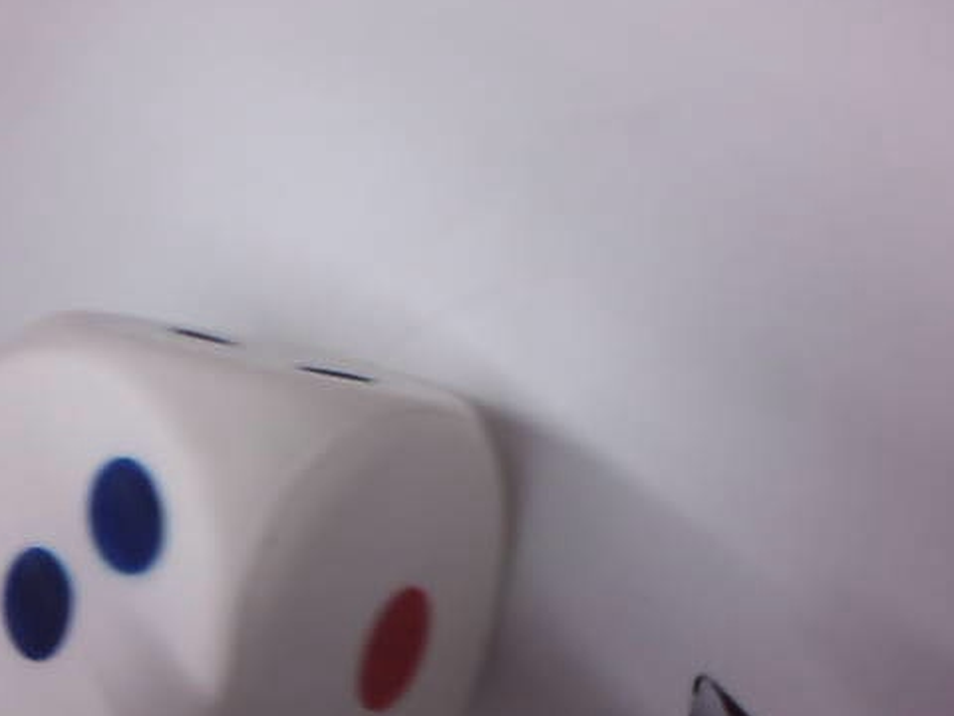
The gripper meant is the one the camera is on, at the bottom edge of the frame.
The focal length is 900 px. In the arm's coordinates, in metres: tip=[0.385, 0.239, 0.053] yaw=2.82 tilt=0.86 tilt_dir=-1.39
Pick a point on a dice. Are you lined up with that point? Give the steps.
Dice: pixel (209, 561)
Where the gripper would land if lowered straight down: (616, 608)
Error right in the image ≈ -0.027 m
Error up in the image ≈ 0.011 m
Image right, in the arm's axes = (cos(yaw), sin(yaw)) = (cos(2.82), sin(2.82)) = (-0.949, 0.316)
Image up, in the arm's axes = (-sin(yaw), cos(yaw)) = (-0.316, -0.949)
Move = error right × image right + error up × image up = -0.027 × (-0.949, 0.316) + 0.011 × (-0.316, -0.949) = (0.022, -0.019) m
Target = tip + move = (0.385, 0.239) + (0.022, -0.019) = (0.407, 0.220) m
Length of the move = √(0.022² + (-0.019)²) = 0.029 m
Lined up (within 0.02 m)? 0.029 ≥ 0.02, so no
